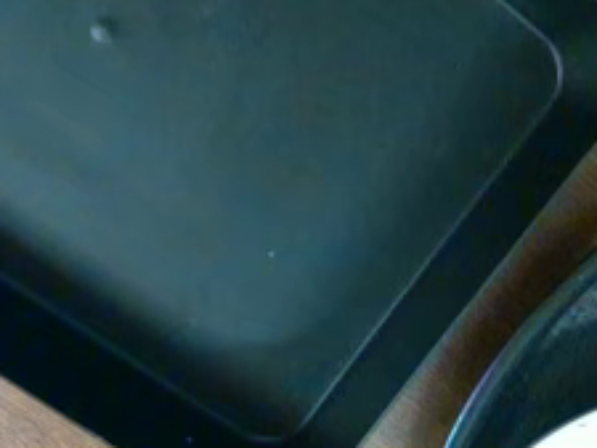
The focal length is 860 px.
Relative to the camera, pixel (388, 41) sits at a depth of 11.0 inches.
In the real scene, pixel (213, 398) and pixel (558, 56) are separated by 6.4 inches, point to point.
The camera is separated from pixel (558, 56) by 10.9 inches.
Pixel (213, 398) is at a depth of 11.8 inches.
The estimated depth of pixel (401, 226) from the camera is 11.3 inches.
